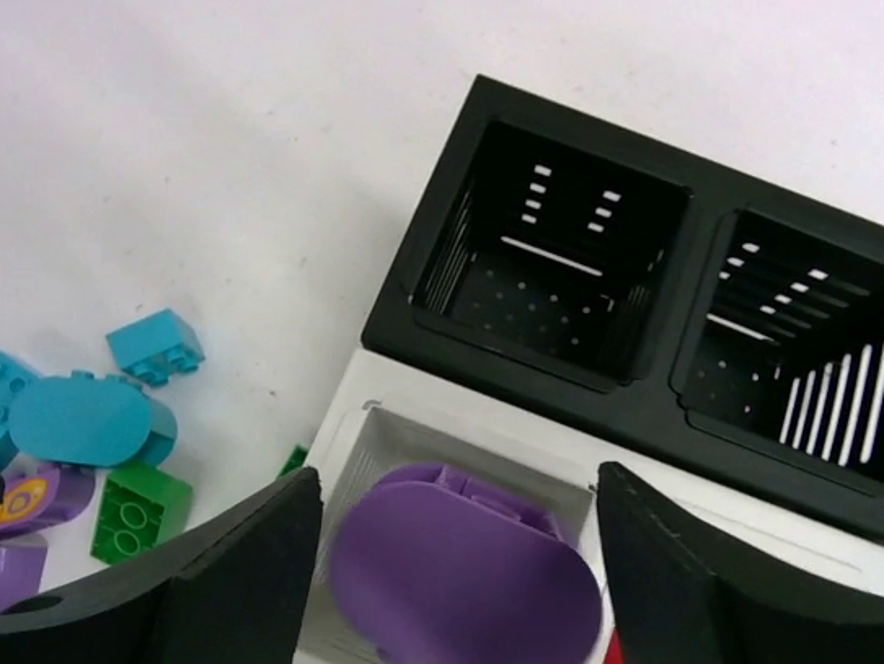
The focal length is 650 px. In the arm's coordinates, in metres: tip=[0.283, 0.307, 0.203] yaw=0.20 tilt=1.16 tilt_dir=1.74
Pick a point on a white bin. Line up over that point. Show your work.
White bin: pixel (364, 408)
Spot straight below the gripper: (444, 534)
Error right in the image ≈ -0.028 m
Error up in the image ≈ 0.029 m
Image right, in the arm's axes = (cos(yaw), sin(yaw)) = (cos(0.20), sin(0.20)) = (0.980, 0.199)
Image up, in the arm's axes = (-sin(yaw), cos(yaw)) = (-0.199, 0.980)
Move = error right · image right + error up · image up = -0.028 · (0.980, 0.199) + 0.029 · (-0.199, 0.980) = (-0.033, 0.023) m
Goal = tip + move = (0.283, 0.307) + (-0.033, 0.023) = (0.250, 0.330) m
Length of the move = √((-0.033)² + 0.023²) = 0.040 m
Lined up already (within 0.02 m)? 0.040 ≥ 0.02, so no
